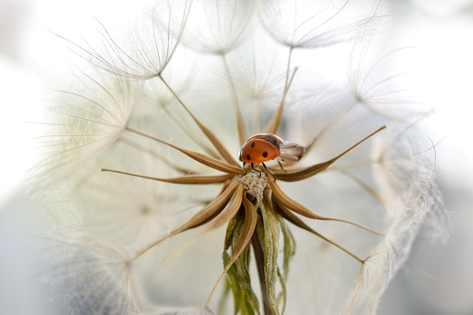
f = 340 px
(1) The dried seed husk at x=184, y=178 — how long is it?
Solution: Roughly 1.4 cm
